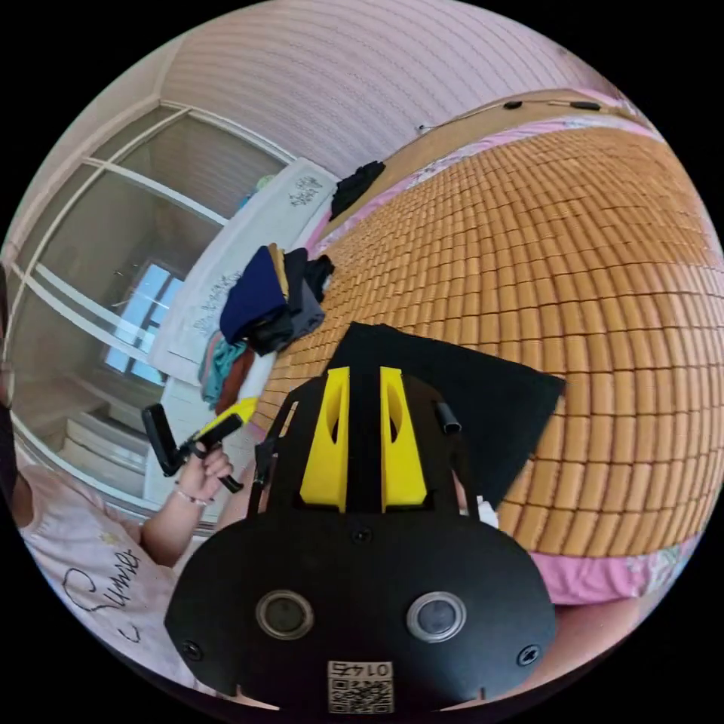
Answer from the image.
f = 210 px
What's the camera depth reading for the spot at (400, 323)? ~34.3 cm
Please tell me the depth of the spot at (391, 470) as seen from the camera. ~6.5 cm
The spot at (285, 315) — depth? ~59.0 cm
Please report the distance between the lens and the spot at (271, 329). ~59.4 cm
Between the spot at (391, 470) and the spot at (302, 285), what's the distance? ~63.6 cm
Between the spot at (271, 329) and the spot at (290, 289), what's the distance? ~13.5 cm
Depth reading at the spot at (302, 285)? ~59.8 cm
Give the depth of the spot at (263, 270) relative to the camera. ~58.8 cm
